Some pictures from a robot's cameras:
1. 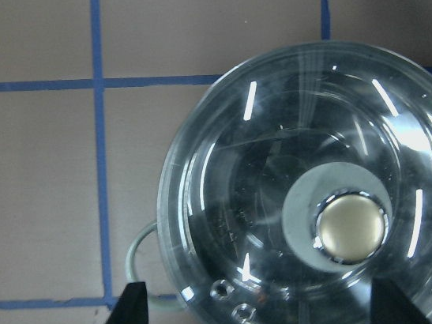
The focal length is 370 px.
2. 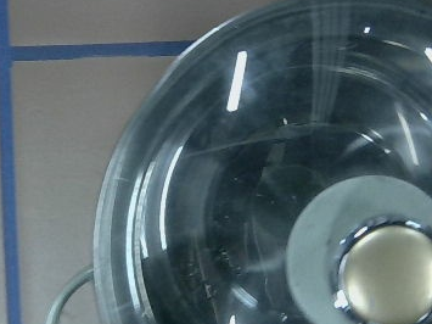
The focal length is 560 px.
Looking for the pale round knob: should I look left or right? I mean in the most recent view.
right
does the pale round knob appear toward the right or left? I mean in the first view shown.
right
